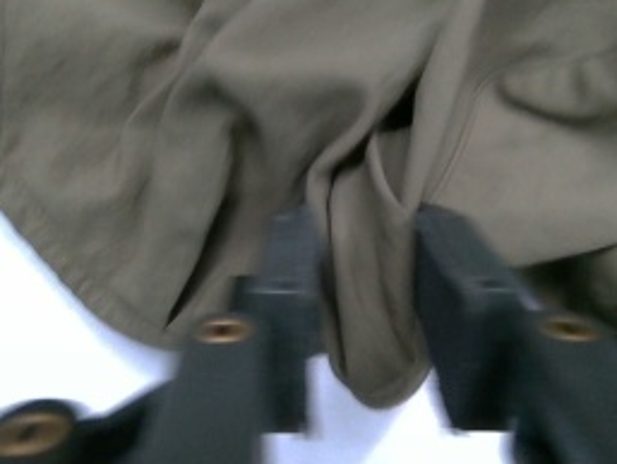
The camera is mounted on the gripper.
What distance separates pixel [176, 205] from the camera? It's roughly 12.7 centimeters from the lens.
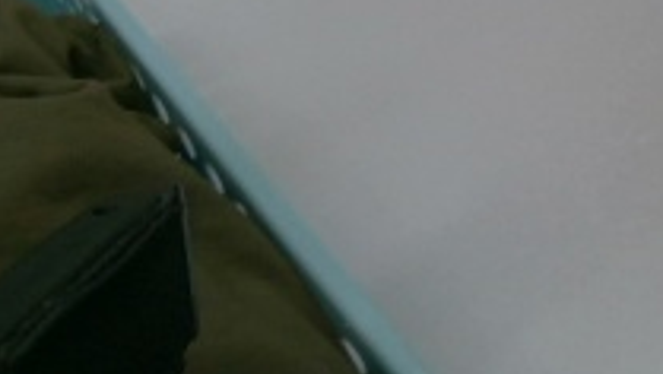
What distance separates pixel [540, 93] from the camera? It's roughly 28.3 centimeters from the lens.
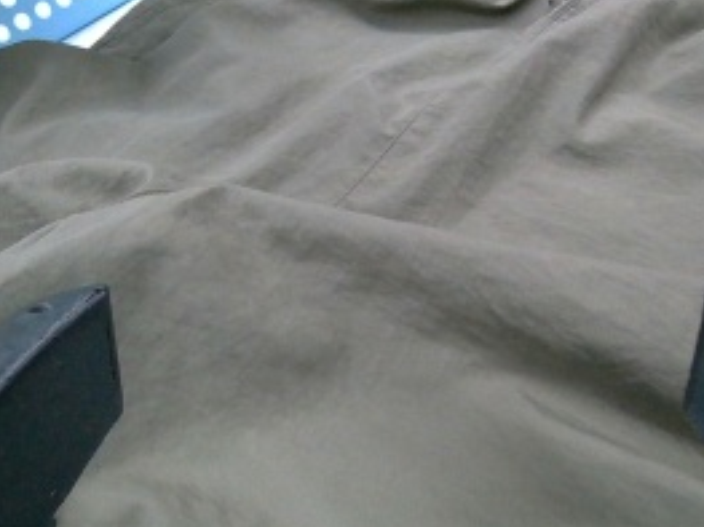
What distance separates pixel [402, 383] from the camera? It's roughly 16.8 centimeters from the lens.
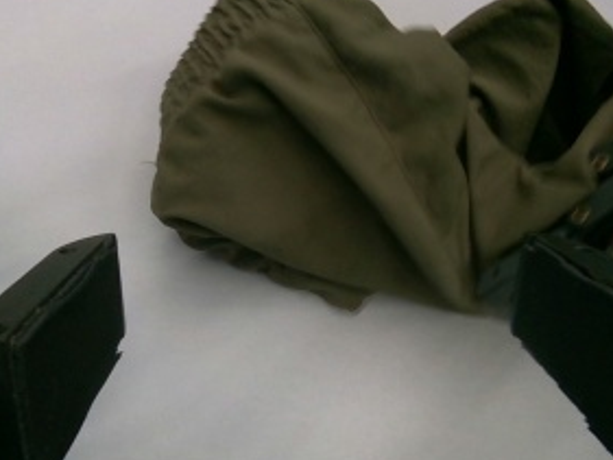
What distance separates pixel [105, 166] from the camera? It's roughly 24.9 centimeters from the lens.
